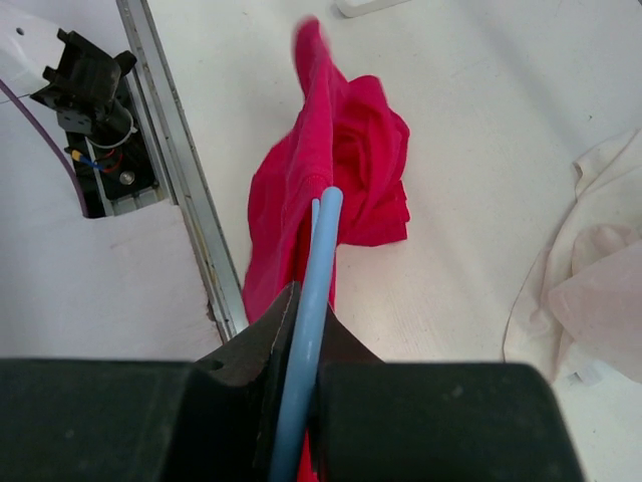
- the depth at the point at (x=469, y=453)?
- 1.1 inches
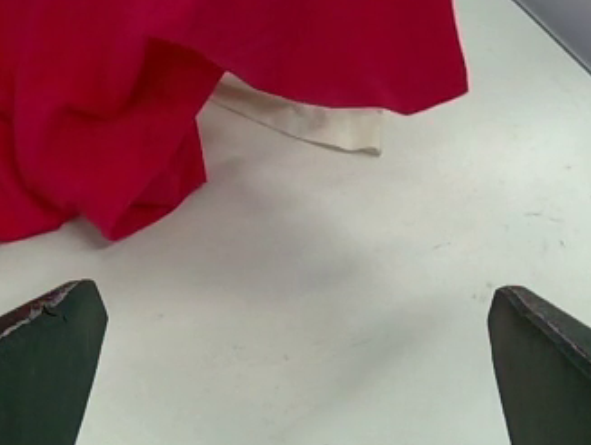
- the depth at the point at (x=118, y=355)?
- 18.1 inches
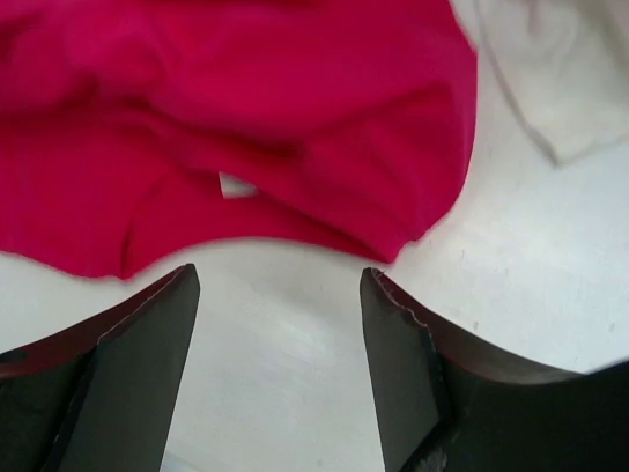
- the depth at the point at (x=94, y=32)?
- 9.3 inches
